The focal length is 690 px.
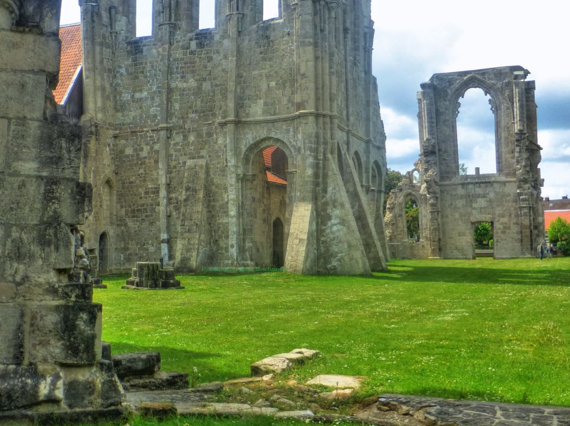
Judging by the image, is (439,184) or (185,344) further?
(439,184)

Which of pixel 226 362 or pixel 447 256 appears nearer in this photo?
pixel 226 362

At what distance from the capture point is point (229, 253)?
82.0 feet

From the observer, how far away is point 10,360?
473 centimetres

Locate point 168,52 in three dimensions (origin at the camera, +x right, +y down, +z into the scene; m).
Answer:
(-4.53, -6.21, 26.09)

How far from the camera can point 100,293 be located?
58.5ft

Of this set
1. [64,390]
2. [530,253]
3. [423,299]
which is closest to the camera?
[64,390]

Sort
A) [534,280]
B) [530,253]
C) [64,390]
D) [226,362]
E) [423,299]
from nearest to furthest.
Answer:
[64,390]
[226,362]
[423,299]
[534,280]
[530,253]

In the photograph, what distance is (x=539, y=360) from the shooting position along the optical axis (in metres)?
8.19

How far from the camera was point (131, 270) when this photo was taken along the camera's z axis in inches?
1029

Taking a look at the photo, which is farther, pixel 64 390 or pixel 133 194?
pixel 133 194

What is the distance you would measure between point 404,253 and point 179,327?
31.3m

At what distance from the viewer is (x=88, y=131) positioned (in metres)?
24.9

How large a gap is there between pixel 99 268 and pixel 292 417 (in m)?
21.5

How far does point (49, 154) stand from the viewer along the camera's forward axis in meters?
4.90

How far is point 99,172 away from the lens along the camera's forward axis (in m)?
25.8

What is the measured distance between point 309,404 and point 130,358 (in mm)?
1811

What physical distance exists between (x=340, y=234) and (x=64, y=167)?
19236 millimetres

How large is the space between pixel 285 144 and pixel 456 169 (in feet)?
60.6

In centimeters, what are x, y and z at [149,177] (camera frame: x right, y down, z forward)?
(-526, -136, 2629)

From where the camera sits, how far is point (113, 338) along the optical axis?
9.68m

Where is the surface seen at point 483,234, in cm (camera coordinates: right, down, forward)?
(1602, 168, 5836)

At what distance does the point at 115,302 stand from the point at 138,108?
1321 cm
